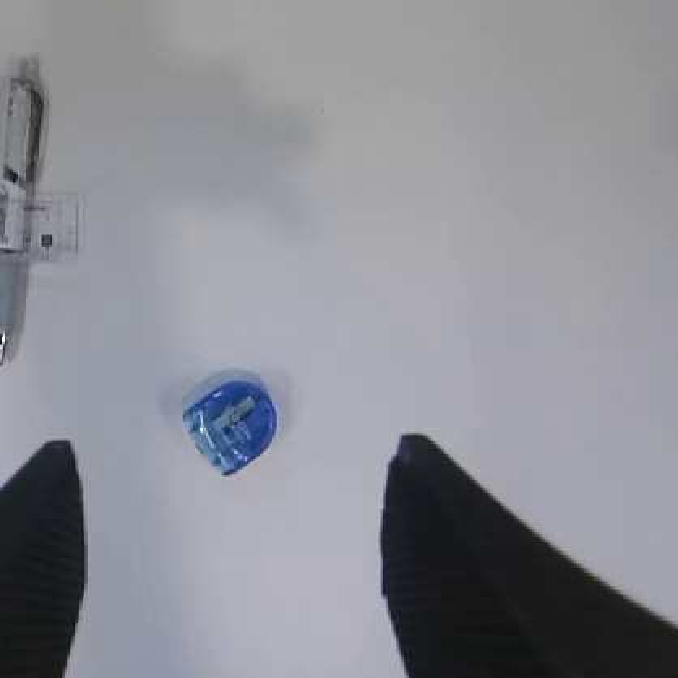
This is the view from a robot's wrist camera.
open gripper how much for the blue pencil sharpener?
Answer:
3.9 centimetres
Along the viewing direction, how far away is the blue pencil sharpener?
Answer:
36.1 centimetres
